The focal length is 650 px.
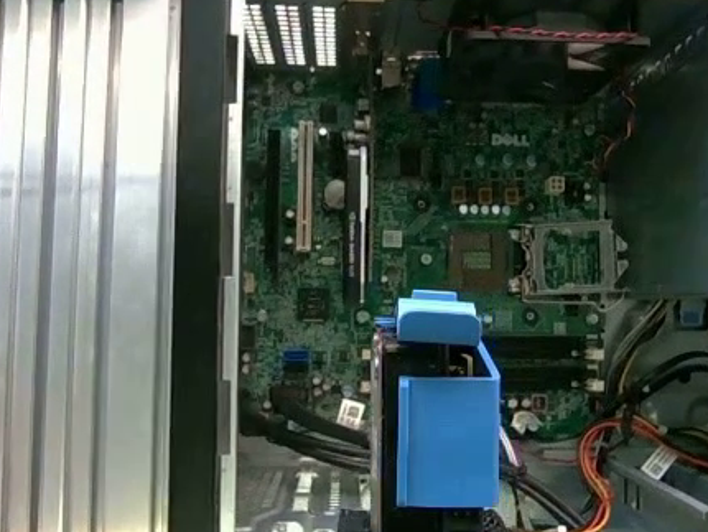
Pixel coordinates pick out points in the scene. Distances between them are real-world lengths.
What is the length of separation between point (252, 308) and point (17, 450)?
0.606 feet

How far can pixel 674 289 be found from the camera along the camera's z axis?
357mm

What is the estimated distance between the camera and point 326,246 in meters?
0.437

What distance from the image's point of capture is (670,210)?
0.361m

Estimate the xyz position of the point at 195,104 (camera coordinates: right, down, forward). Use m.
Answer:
(-0.068, -0.069, 0.284)

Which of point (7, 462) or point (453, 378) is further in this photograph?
point (7, 462)

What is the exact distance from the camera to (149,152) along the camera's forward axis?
458 mm

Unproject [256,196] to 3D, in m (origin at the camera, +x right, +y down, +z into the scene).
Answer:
(-0.065, -0.046, 0.439)

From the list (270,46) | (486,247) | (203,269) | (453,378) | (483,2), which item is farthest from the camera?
(486,247)

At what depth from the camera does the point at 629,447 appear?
419 mm

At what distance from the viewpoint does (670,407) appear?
1.458ft

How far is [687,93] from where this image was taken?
347 millimetres

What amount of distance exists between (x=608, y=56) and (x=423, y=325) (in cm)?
26.4

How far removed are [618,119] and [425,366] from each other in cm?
36.3

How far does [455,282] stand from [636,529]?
18.8 cm

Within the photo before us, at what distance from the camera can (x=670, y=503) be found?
341 mm

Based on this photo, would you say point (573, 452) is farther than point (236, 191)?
Yes

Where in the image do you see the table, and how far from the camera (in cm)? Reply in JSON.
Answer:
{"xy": [41, 284], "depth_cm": 45.0}
